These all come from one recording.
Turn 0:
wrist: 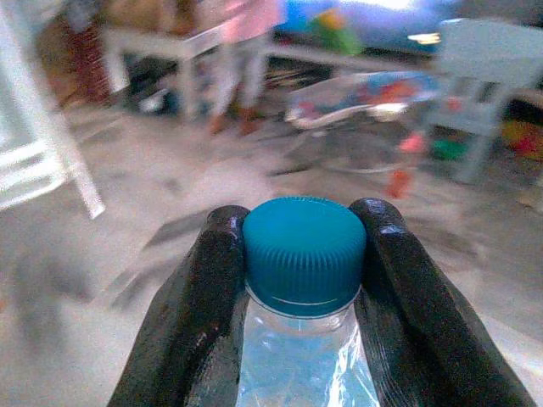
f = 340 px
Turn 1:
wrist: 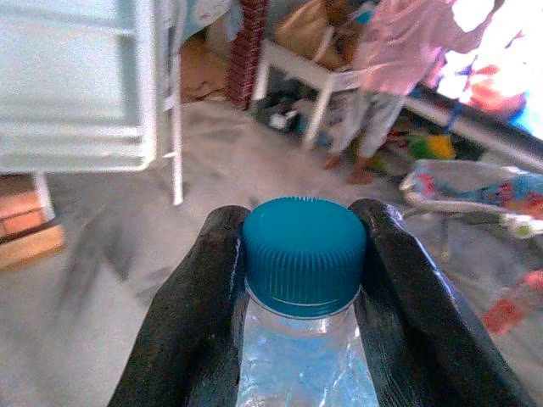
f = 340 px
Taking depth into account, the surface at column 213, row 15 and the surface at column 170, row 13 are 19 cm apart.
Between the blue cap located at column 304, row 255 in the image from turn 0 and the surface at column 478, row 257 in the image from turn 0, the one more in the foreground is the blue cap located at column 304, row 255 in the image from turn 0.
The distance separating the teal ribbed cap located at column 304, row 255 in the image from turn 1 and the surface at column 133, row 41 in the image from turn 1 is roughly 81 cm.
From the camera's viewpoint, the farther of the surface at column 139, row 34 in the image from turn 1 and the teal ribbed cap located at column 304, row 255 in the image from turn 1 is the surface at column 139, row 34 in the image from turn 1.
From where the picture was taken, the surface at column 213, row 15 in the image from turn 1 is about 98 cm away.
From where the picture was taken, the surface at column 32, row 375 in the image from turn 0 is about 79 cm away.
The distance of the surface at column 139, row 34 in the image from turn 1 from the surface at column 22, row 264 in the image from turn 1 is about 68 cm.
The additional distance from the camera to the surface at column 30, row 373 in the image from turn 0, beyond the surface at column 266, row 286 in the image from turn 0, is 71 cm.
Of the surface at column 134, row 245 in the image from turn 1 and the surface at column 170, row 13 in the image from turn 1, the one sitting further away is the surface at column 134, row 245 in the image from turn 1.
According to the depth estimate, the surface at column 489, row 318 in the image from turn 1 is 102 cm from the camera.
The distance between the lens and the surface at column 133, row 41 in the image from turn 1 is 74 cm.
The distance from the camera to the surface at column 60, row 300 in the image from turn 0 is 90 cm.
